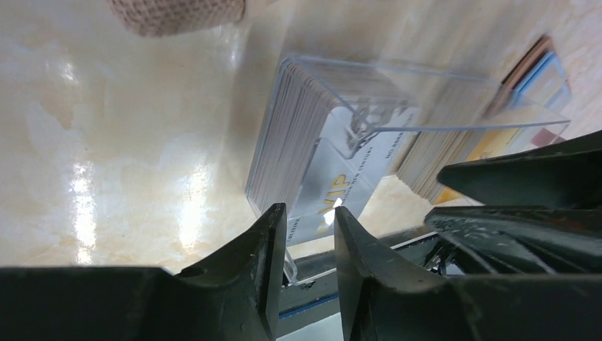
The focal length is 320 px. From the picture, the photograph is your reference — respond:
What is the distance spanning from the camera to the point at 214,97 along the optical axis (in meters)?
0.142

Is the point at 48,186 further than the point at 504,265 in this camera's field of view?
No

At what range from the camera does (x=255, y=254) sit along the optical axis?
87 millimetres

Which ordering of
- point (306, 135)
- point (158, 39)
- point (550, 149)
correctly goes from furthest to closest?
point (550, 149) > point (306, 135) > point (158, 39)

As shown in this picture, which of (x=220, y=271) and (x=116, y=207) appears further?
(x=116, y=207)

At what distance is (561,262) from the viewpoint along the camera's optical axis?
13.7 cm

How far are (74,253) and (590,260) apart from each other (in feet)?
0.776

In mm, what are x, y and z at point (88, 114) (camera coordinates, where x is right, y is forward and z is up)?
(-80, 121, 21)

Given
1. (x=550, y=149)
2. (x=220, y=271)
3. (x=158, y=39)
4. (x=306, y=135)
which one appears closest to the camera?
(x=220, y=271)

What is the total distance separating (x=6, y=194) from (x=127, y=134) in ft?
0.164

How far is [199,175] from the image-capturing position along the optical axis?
16.8cm

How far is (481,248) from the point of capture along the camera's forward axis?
0.526 feet

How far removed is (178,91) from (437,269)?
534mm

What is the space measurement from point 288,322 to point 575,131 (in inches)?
19.80

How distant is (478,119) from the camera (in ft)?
0.551

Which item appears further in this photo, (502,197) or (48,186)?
(502,197)

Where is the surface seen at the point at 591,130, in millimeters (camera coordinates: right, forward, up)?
(486, 517, 67)

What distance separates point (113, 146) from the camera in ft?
0.440

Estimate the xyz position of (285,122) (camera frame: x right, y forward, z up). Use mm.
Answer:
(-7, 151, 22)

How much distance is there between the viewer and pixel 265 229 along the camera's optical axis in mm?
109

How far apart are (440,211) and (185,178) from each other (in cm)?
13.3

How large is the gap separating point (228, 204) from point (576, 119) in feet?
1.649

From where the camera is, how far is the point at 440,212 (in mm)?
163
